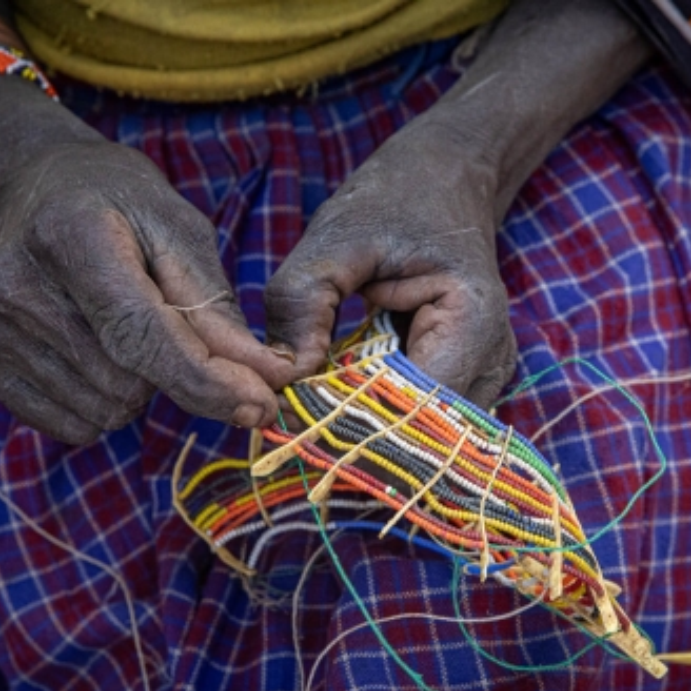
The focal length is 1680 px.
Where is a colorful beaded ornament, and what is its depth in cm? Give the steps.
Position in the image: (413, 483)
Edge pixels: (182, 458), (662, 664)
Apparent size = √((662 − 182)² + (664 − 458)²) = 522 px
Real size ≈ 18.4 cm
Depth = focal length × real size / apparent size = 1680 × 18.4 / 522 = 59.2 cm
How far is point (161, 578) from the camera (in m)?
0.680
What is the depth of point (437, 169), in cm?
67.3
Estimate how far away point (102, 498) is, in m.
0.711
